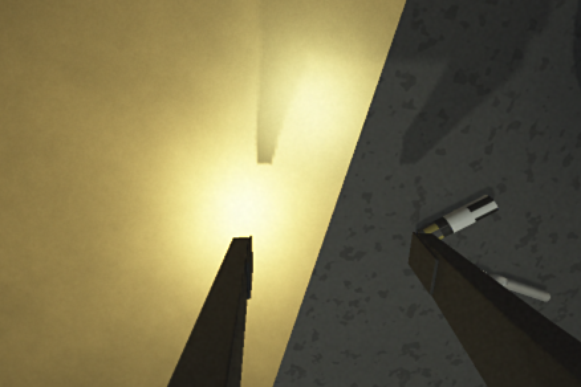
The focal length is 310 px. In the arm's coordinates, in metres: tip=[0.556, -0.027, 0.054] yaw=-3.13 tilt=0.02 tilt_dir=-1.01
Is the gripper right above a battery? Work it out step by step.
Battery: at (460, 218)
Where the gripper would land: (315, 198)
Offset right in the picture ~ 0.081 m
Offset up in the picture ~ -0.009 m
Picture right, in the arm's axes = (cos(yaw), sin(yaw)) = (cos(-3.13), sin(-3.13)) = (-1.000, -0.012)
Picture up, in the arm's axes = (-sin(yaw), cos(yaw)) = (0.012, -1.000)
Move = offset right * picture right + offset up * picture up = 0.081 * (-1.000, -0.012) + (-0.009) * (0.012, -1.000) = (-0.081, 0.008) m
Goal = tip + move = (0.556, -0.027) + (-0.081, 0.008) = (0.475, -0.019) m
Distance to move = sqrt((-0.081)**2 + 0.008**2) = 0.081 m
Lined up (within 0.02 m)? 0.081 >= 0.02, so no
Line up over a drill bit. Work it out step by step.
Drill bit: at (521, 288)
Where the gripper would land: (315, 198)
Offset right in the picture ~ 0.129 m
Offset up in the picture ~ -0.059 m
Picture right, in the arm's axes = (cos(yaw), sin(yaw)) = (cos(-3.13), sin(-3.13)) = (-1.000, -0.012)
Picture up, in the arm's axes = (-sin(yaw), cos(yaw)) = (0.012, -1.000)
Move = offset right * picture right + offset up * picture up = 0.129 * (-1.000, -0.012) + (-0.059) * (0.012, -1.000) = (-0.130, 0.057) m
Goal = tip + move = (0.556, -0.027) + (-0.130, 0.057) = (0.426, 0.030) m
Distance to move = sqrt((-0.130)**2 + 0.057**2) = 0.142 m
Already lined up (within 0.02 m)? 0.142 >= 0.02, so no
